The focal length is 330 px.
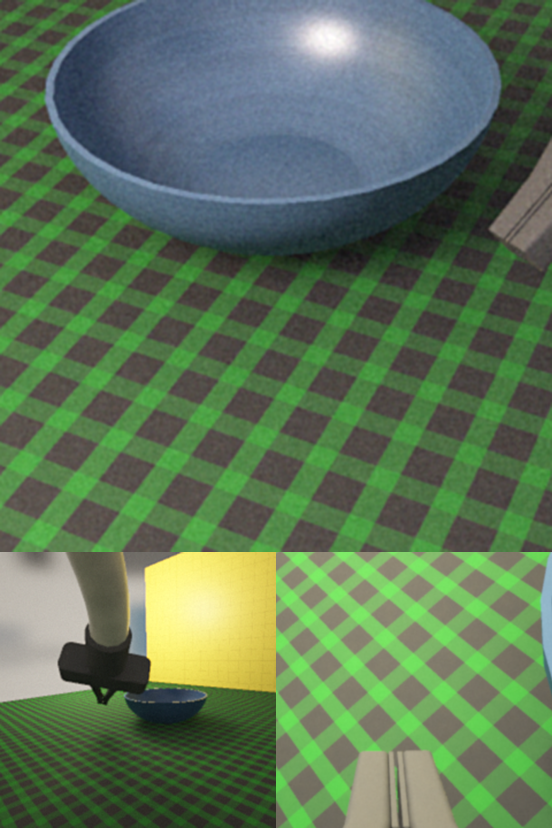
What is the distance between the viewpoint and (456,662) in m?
0.160

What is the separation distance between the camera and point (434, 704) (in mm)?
153

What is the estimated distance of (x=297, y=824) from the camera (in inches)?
5.50

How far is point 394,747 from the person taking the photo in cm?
14.8

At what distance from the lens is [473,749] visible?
0.470 ft

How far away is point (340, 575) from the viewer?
19.3 centimetres

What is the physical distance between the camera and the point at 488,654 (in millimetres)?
160
